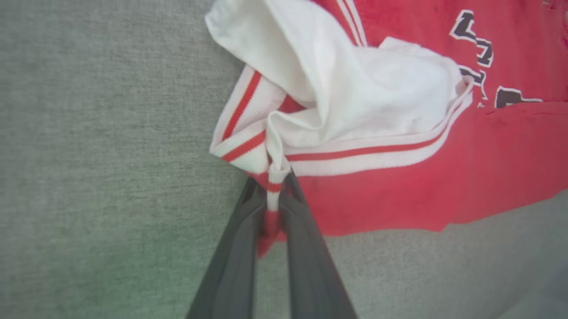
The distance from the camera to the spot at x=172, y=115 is 9.7 cm.
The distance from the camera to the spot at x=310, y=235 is 6.7 cm.
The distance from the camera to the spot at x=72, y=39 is 8.8 cm.
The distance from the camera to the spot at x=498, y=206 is 16.9 cm.
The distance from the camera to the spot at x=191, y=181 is 9.8 cm.
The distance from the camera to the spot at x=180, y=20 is 10.2 cm.
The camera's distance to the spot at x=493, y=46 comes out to 17.3 cm.
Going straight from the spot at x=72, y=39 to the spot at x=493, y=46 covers 28.2 cm.
